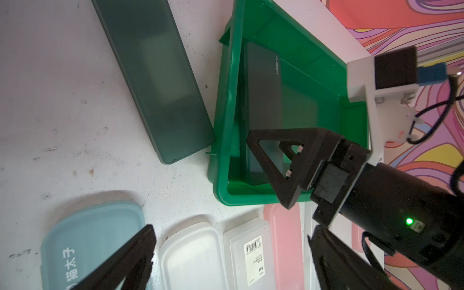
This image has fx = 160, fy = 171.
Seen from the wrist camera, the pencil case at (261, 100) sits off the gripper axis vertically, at 3.1 cm up.
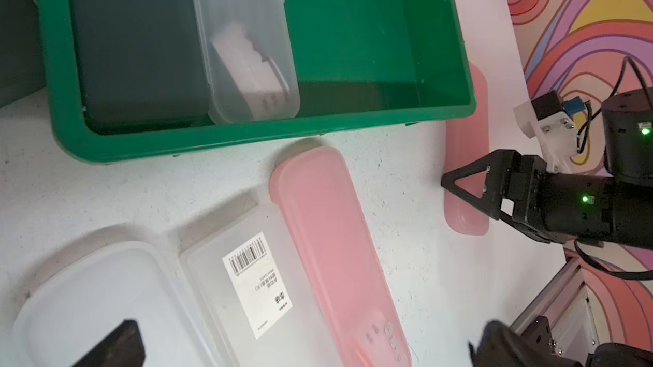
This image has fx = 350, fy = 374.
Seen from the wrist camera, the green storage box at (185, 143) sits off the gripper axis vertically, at 0.8 cm up.
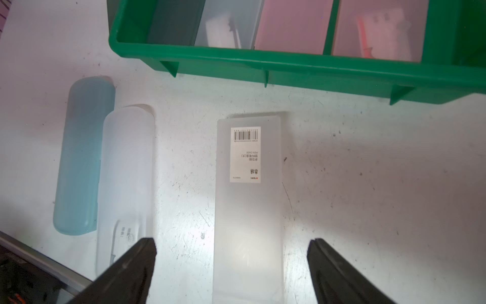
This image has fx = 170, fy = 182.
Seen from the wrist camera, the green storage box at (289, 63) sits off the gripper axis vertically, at 8.6 cm up.
